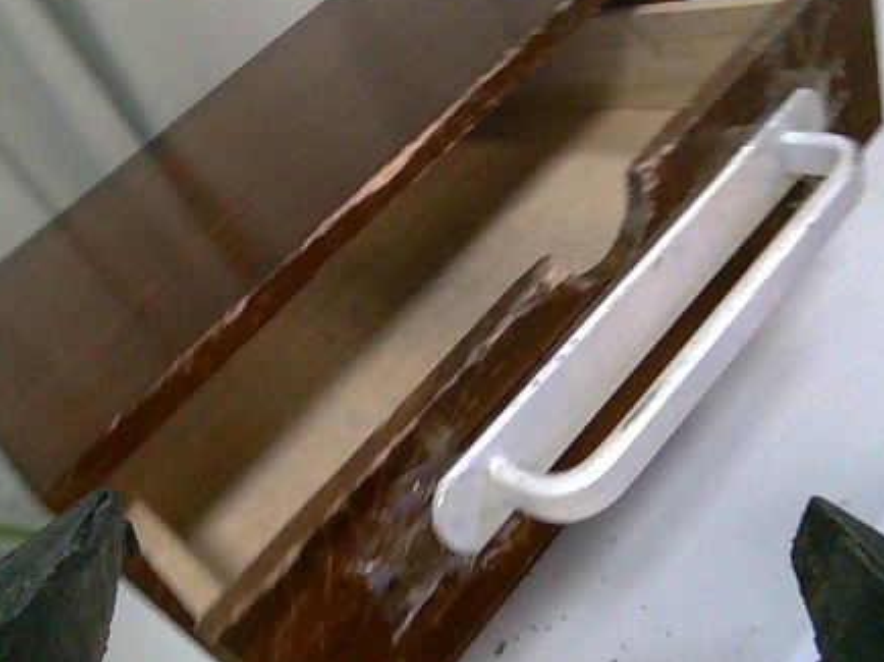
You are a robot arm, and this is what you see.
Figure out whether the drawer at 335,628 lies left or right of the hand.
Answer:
left
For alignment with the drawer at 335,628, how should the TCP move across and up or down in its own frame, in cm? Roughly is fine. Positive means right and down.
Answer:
-2, 9
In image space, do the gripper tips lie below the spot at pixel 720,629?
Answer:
no
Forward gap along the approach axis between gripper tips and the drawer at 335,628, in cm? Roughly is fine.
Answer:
7
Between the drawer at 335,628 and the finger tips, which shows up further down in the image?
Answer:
the drawer at 335,628
